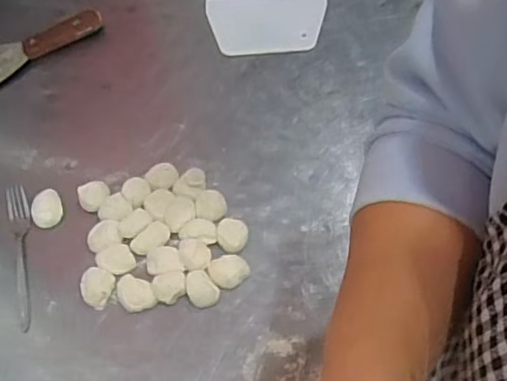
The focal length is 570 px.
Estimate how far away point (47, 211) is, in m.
0.614
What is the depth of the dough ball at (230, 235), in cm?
58.7
